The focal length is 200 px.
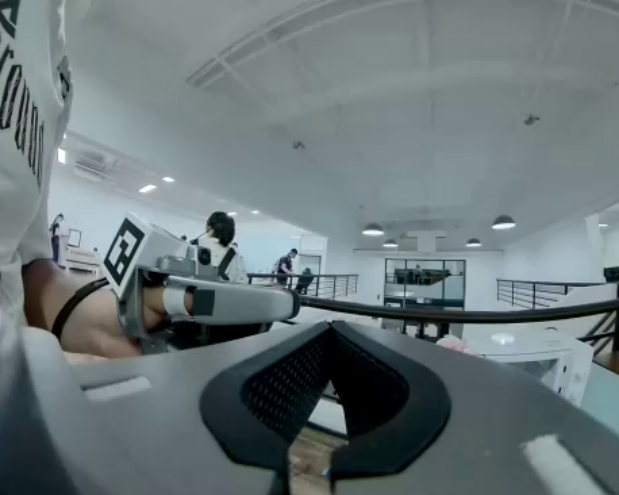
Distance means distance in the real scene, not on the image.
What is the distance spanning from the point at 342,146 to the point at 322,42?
216.4 cm

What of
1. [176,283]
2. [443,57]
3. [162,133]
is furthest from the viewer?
[162,133]

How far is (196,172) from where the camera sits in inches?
103.87

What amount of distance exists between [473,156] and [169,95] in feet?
17.374

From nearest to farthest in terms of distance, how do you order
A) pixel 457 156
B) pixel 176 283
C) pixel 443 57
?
pixel 176 283 < pixel 443 57 < pixel 457 156

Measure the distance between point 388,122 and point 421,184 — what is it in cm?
250.9

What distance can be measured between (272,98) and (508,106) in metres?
3.618

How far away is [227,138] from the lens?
282.3cm

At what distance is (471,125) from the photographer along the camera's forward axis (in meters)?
2.369

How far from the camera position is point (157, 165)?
85.25 inches

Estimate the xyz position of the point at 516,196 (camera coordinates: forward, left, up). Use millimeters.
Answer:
(3867, -5728, 1264)

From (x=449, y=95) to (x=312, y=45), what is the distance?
1981mm

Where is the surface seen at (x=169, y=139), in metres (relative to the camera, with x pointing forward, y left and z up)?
(2.187, 1.851, 1.324)

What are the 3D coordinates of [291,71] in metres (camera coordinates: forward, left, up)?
(2.065, 0.295, 2.238)

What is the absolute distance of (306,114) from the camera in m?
2.839

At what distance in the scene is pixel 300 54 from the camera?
1.814m

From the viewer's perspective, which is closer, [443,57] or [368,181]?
[443,57]

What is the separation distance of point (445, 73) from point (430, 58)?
303mm

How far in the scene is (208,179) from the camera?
2.824m

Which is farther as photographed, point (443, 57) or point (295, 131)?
point (295, 131)

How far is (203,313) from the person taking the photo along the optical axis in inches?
7.17

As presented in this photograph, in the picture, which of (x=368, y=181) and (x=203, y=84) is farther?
(x=368, y=181)

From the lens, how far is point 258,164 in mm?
3431
